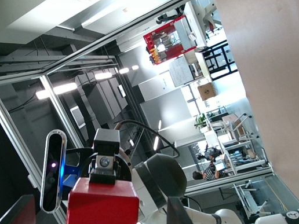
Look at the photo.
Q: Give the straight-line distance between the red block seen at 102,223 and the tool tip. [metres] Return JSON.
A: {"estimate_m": 0.015}
